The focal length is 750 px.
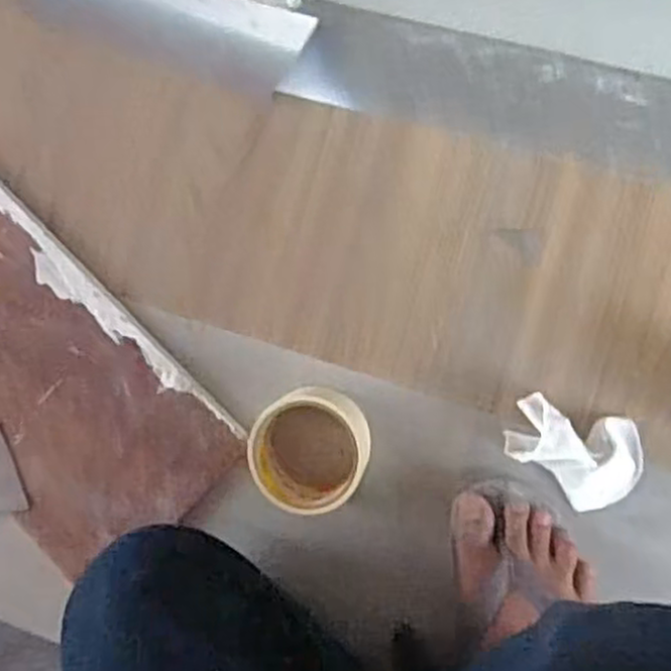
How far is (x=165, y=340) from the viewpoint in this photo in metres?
0.646

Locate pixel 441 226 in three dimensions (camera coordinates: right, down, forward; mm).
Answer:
(88, -90, 611)

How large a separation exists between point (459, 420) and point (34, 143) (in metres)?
0.444

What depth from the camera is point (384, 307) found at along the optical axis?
0.626 metres

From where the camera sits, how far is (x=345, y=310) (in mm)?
632

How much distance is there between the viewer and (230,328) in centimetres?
64.3

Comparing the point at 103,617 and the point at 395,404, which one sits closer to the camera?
the point at 103,617

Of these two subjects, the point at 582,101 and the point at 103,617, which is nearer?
the point at 103,617

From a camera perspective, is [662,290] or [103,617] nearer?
[103,617]

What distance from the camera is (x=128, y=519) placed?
65.8cm

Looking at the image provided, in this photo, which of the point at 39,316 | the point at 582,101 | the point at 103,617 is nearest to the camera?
the point at 103,617

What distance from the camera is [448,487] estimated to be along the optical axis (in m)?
0.619

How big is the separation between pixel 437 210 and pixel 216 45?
0.237m

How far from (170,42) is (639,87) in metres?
0.393

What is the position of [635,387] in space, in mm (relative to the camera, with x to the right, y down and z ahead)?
(237, 40, 600)

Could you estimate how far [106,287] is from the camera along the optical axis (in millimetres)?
649

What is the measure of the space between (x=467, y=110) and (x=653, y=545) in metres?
0.373

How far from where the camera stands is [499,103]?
0.589m

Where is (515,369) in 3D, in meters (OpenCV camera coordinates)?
(0.145, 0.027, 0.611)

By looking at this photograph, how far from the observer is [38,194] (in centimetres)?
66.0

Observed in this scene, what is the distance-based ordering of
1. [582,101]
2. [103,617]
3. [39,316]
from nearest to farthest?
[103,617] < [582,101] < [39,316]

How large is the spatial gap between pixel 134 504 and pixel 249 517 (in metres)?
0.103

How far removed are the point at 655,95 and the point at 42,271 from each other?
53.0cm
